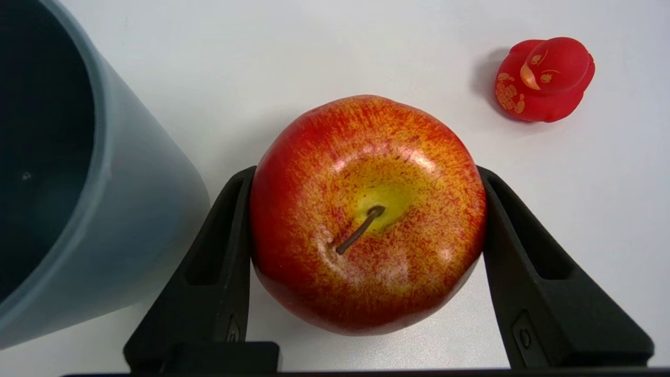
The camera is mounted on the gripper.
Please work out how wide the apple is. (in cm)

My estimate is 6.7 cm.

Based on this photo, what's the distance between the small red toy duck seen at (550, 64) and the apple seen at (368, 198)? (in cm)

They're about 13.0 cm apart.

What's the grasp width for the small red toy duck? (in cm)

Best guess: 4.3 cm.

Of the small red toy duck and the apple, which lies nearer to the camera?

The nearer one is the apple.

